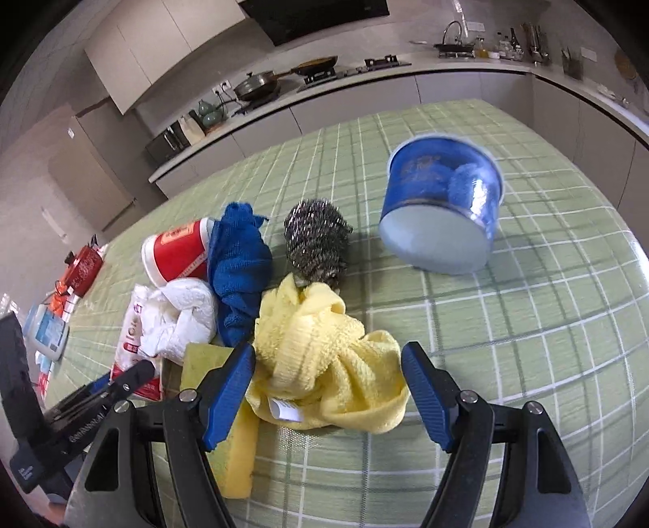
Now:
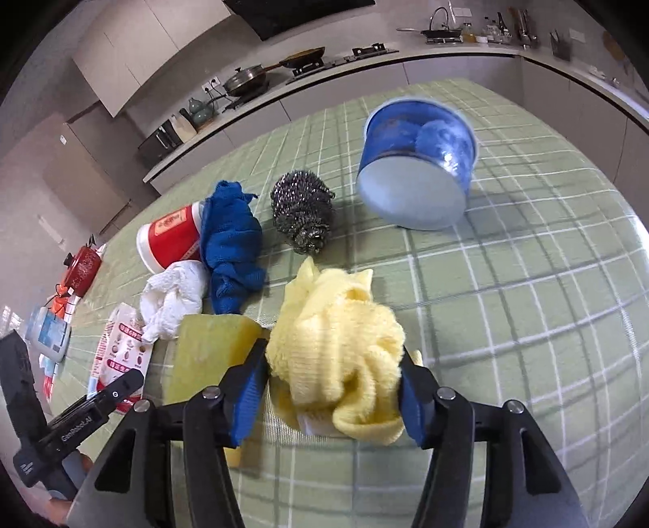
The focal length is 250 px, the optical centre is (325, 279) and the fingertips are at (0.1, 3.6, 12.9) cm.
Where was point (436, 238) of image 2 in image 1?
[454, 283]
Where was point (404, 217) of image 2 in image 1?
[423, 259]
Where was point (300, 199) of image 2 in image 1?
[317, 235]
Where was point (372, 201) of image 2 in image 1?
[392, 241]
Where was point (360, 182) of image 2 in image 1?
[383, 223]
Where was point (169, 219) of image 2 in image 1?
[176, 231]
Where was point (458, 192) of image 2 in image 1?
[484, 243]
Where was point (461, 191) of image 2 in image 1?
[487, 242]
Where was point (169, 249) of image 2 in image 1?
[174, 263]
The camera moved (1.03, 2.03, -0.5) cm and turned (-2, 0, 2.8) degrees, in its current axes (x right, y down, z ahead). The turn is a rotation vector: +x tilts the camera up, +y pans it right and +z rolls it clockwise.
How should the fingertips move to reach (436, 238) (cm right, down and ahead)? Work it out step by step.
Same point in image 1: (454, 283)
Lens distortion: too large to triangulate
Estimated depth ≈ 15.2 cm
Right of the camera ≈ 7.3 cm
Down from the camera ≈ -2.7 cm
Offset = (right, down, depth) - fingertips = (7.3, -2.7, 15.2) - (0.1, 3.6, 12.9) = (7.2, -6.3, 2.3) cm
Between the fingers? no
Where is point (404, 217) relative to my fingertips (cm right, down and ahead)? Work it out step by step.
Same point in image 1: (423, 259)
Lens distortion: too large to triangulate
Estimated depth ≈ 15.3 cm
Right of the camera ≈ 5.1 cm
Down from the camera ≈ -4.0 cm
Offset = (right, down, depth) - fingertips = (5.1, -4.0, 15.3) - (0.1, 3.6, 12.9) = (5.0, -7.6, 2.4) cm
Between the fingers? no
